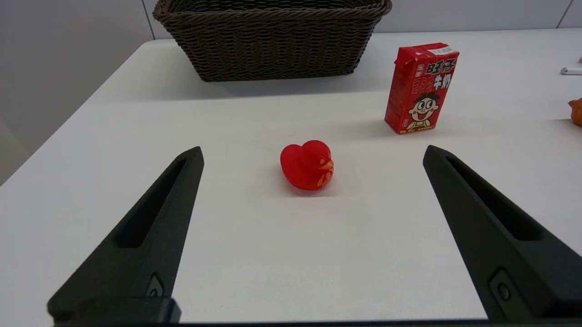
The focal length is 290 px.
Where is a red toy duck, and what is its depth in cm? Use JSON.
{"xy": [307, 164], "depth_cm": 24.2}
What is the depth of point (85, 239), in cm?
22.6
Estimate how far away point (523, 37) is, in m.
0.55
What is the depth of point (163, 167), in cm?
28.9
